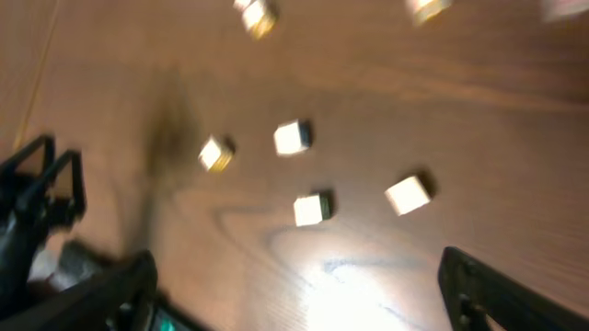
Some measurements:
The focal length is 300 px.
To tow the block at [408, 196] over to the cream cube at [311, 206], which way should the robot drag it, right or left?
left
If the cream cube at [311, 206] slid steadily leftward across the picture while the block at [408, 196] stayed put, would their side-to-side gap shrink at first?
no
